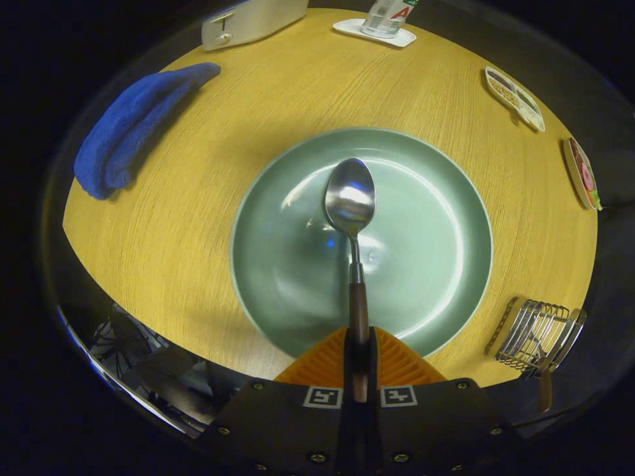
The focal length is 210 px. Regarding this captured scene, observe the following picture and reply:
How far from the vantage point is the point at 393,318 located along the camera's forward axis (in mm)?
156

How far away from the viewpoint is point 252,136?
0.551ft

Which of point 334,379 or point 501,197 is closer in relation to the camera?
point 334,379

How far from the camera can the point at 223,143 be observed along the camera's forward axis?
0.547ft

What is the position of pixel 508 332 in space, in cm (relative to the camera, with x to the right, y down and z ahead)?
(21.4, 13.1, 14.8)

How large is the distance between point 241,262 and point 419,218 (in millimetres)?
142

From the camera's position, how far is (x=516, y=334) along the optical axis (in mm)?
137

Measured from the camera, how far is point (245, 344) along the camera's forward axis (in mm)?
157

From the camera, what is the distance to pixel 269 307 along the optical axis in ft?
0.482

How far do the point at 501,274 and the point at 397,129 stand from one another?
218mm

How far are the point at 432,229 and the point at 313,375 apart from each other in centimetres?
15.2

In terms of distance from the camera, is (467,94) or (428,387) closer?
(428,387)

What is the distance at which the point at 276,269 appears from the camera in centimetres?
15.4

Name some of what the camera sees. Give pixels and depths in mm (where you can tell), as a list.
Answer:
- holder [540,336]
- table [199,231]: 161 mm
- spoon [350,198]: 151 mm
- plate [437,290]: 157 mm

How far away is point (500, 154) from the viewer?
0.178 m

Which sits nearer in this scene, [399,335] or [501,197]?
[399,335]

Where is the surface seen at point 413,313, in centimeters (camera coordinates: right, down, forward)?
(7.8, 7.3, 15.6)

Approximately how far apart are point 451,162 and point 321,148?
10.1 centimetres
